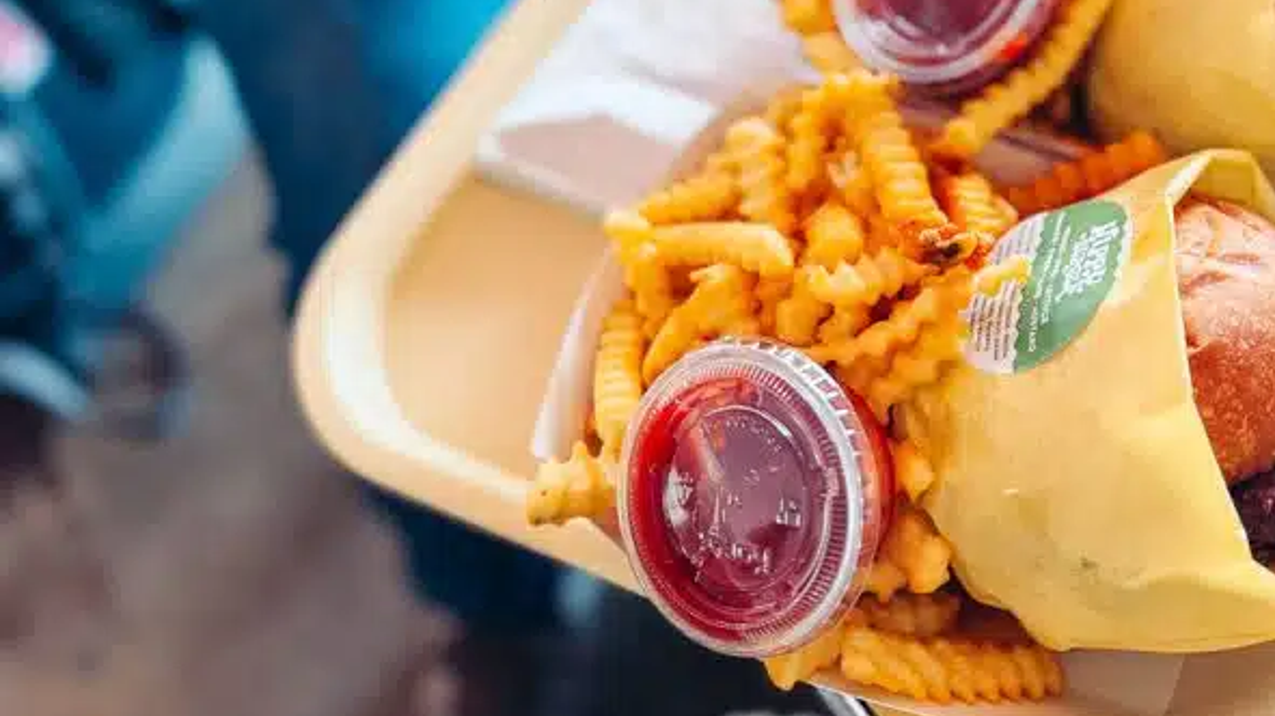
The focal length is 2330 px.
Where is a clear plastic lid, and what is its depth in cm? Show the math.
Pixel: (753, 497)
Opposite edges: (747, 341), (758, 654)
Apparent span = √((758 − 747)² + (654 − 341)²) = 313 px
Actual span ≈ 7.1 cm
Distance = focal length × actual span ÷ apparent span = 2330 × 7.1 ÷ 313 = 52.9 cm
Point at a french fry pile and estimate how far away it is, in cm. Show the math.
Pixel: (857, 309)
Opposite edges: (784, 98), (900, 693)
Apparent span = √((900 − 784)² + (693 − 98)²) = 606 px
Actual span ≈ 14.4 cm
Distance = focal length × actual span ÷ apparent span = 2330 × 14.4 ÷ 606 = 55.4 cm
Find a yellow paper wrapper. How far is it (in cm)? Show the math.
Pixel: (1125, 466)
Opposite edges: (1086, 203), (1146, 648)
Apparent span = √((1146 − 1086)² + (648 − 203)²) = 449 px
Actual span ≈ 9.9 cm
Distance = focal length × actual span ÷ apparent span = 2330 × 9.9 ÷ 449 = 51.4 cm
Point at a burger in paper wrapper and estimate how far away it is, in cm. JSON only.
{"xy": [1178, 430], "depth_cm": 50.4}
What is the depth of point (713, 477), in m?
0.529
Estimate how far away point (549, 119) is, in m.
0.677
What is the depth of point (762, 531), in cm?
52.5
